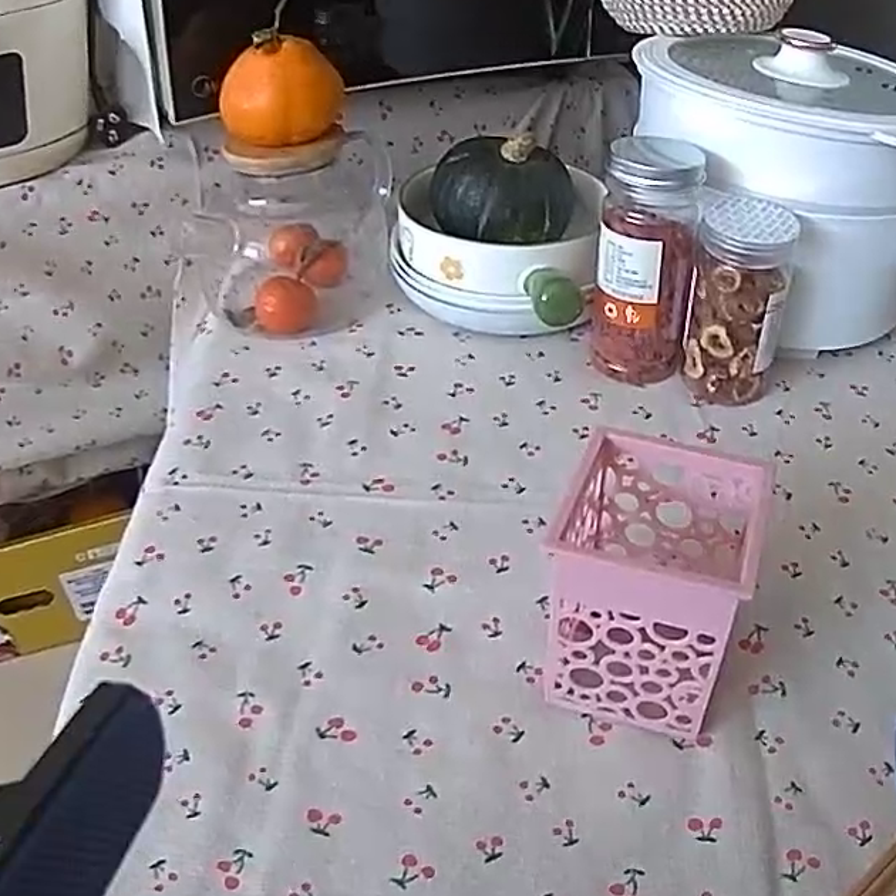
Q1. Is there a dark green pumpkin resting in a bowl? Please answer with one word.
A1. Yes

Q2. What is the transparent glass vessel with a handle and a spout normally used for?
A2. It is normally used for holding and pouring beverages.

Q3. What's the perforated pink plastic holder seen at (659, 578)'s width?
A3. about 7.1cm

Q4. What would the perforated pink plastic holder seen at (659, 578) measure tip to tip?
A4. about 12.1cm

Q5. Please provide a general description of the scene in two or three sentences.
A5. A table covered with a cherry-patterned cloth holds an empty pink perforated container in the foreground. Behind it are a clear glass pitcher with an orange pumpkin-shaped object on its lid, a white dish holding a dark green pumpkin, two transparent jars of dried food, and a large white pot with a lid. A dark object, apparently part of the gripper, is visible at the lower left.

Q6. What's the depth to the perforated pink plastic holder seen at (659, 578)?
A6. about 29.8cm

